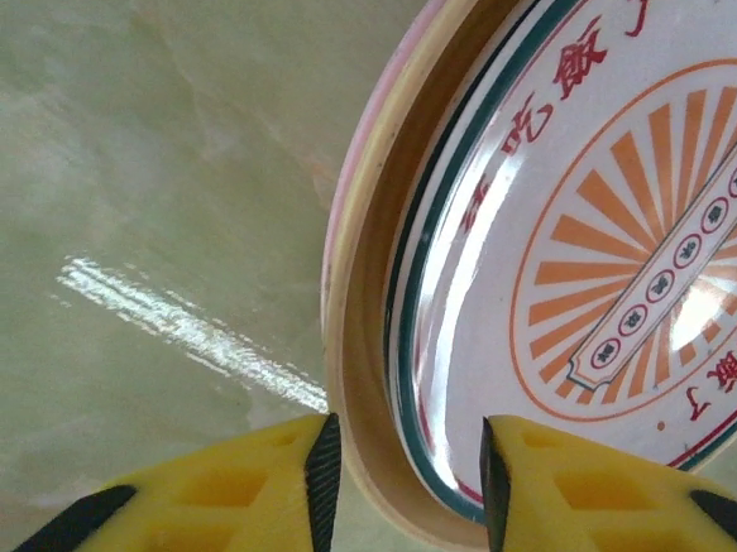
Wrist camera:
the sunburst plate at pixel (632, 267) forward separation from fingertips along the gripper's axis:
52 millimetres
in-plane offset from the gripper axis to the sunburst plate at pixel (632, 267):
right 62 millimetres and up 1 millimetre
